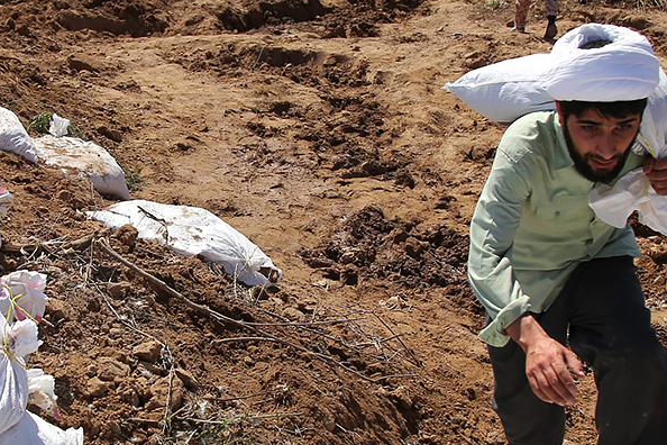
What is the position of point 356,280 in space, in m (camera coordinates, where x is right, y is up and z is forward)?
(0.12, -0.30, 4.06)

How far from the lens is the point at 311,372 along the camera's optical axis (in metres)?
2.82

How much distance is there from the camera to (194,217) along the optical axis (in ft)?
11.9

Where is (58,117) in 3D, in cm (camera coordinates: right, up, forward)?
(-163, 63, 468)

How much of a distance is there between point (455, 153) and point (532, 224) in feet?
11.2

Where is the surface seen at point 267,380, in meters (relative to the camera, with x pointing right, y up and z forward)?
(-0.22, -0.54, 2.69)

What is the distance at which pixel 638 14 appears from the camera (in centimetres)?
809

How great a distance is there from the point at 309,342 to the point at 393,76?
4119 mm

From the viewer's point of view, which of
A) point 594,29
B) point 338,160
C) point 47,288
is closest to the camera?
point 594,29

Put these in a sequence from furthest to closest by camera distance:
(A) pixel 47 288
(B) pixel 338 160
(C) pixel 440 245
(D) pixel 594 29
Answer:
(B) pixel 338 160
(C) pixel 440 245
(A) pixel 47 288
(D) pixel 594 29

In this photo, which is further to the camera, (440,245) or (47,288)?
(440,245)

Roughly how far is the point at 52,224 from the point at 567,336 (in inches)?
82.4

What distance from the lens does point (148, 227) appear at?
345 cm

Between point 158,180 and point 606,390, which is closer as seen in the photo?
point 606,390

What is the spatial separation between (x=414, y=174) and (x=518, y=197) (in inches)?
132

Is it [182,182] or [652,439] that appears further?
[182,182]

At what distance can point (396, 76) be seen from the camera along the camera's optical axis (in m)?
6.73

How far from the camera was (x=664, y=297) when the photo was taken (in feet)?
13.1

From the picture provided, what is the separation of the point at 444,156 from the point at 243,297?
2.68 m

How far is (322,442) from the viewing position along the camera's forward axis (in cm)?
252

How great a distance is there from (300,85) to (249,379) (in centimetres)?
444

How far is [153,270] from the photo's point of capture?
10.2 feet

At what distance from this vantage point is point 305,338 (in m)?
3.08
